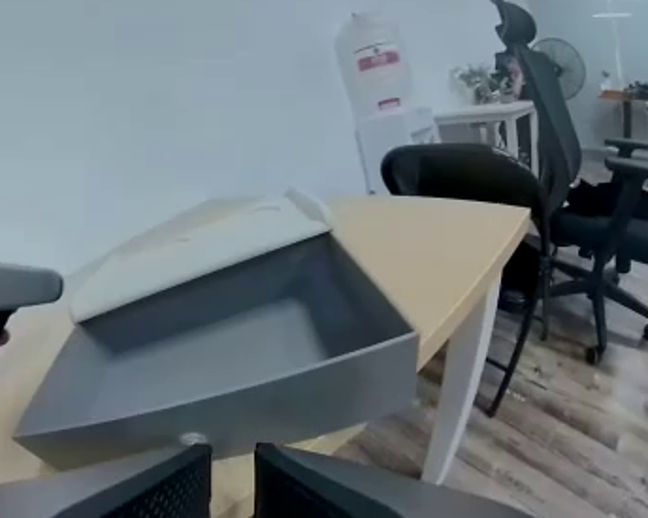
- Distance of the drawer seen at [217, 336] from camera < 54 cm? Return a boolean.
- true
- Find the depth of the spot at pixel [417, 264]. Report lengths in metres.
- 0.286 m
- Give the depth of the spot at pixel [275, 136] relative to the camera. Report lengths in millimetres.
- 1198 mm
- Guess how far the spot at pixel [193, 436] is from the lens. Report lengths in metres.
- 0.119 m
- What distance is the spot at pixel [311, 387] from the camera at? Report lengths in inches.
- 4.8 in
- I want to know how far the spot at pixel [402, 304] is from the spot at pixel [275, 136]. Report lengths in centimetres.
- 114.2 cm
